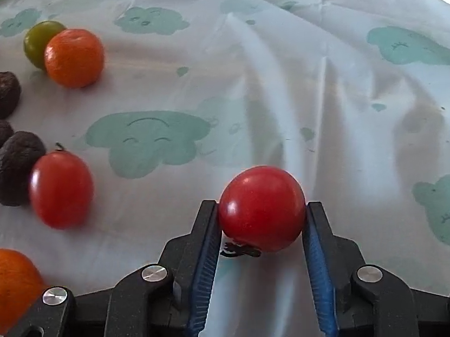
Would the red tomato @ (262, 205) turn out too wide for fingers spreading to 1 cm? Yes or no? yes
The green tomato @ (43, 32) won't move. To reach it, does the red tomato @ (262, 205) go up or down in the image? up
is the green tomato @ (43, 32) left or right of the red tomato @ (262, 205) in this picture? left
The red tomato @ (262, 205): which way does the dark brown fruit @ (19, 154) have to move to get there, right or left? right
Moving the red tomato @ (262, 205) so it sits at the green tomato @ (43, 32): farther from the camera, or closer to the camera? farther
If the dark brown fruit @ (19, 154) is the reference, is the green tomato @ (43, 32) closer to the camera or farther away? farther
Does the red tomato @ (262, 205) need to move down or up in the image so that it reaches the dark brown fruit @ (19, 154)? up
